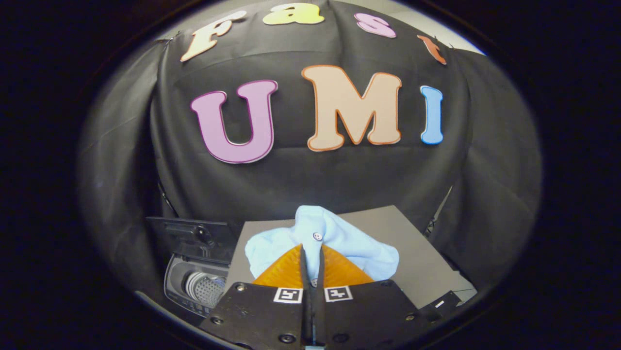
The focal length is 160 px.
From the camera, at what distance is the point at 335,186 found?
1.875ft

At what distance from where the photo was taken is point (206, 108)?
38.1 cm

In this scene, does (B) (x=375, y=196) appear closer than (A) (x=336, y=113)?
No

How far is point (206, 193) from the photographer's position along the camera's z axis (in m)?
0.558

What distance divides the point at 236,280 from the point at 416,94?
0.766 m

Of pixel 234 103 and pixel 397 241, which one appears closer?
pixel 397 241

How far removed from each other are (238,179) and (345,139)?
40.4 centimetres

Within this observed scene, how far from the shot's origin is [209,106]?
377mm

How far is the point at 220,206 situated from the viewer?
595 millimetres

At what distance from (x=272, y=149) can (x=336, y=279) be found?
468mm

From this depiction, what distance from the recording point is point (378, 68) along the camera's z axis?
13.82 inches

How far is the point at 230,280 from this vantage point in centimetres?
18.1

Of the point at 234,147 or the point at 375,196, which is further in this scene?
the point at 375,196

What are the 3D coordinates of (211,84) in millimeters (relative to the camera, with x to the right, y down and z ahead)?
(-333, -362, 336)

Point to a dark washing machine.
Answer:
[194, 285]

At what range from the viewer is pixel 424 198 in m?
0.635

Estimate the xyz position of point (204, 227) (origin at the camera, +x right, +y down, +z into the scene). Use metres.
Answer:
(-0.288, 0.137, 0.326)

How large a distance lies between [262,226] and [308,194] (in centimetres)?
27.4

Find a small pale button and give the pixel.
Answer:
[318, 236]

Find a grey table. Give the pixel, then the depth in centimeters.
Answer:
(417,253), 21.1 centimeters
